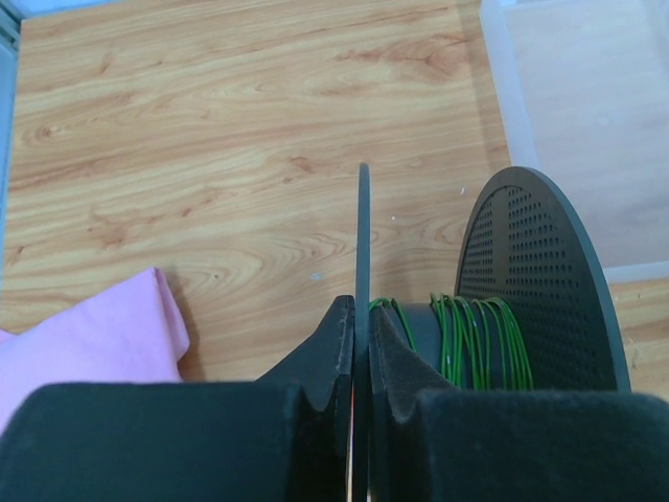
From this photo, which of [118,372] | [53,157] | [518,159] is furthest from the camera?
[53,157]

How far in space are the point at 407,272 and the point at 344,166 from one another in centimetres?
11.3

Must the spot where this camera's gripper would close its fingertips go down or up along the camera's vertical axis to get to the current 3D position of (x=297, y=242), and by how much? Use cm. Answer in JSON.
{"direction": "up", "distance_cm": 2.8}

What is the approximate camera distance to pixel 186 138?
1.456 feet

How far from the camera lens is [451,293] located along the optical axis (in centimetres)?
36.2

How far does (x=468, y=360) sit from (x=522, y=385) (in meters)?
0.020

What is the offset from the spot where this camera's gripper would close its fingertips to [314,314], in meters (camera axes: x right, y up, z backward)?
(-0.026, -0.032, -0.225)

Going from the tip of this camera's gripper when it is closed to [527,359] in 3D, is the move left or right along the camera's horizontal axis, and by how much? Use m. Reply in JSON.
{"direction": "right", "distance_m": 0.059}

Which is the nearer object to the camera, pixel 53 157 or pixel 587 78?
pixel 587 78

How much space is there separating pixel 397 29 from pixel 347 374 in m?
0.440

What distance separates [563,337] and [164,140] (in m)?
0.414

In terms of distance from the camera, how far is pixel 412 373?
86 millimetres

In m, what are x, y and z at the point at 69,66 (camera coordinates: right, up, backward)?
(-0.279, 0.194, -0.492)

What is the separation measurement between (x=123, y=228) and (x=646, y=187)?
18.15 inches

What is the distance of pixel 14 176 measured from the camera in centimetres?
45.9

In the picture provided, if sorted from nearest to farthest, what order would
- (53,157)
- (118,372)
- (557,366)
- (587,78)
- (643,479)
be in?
(643,479), (557,366), (118,372), (587,78), (53,157)

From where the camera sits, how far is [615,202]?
362mm

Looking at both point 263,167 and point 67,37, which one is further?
point 67,37

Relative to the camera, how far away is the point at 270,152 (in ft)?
1.397

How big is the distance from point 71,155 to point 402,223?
1.087 feet

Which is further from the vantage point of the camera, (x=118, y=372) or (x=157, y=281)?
(x=157, y=281)

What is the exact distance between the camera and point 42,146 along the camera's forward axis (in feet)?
1.526

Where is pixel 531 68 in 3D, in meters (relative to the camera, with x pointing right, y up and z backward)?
(0.185, 0.171, -0.411)

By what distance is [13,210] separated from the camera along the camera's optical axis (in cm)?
44.6

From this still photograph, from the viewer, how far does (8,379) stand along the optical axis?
357 mm

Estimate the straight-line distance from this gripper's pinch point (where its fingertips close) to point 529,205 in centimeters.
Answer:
7.4

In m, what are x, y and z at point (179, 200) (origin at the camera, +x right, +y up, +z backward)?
(-0.142, 0.047, -0.425)
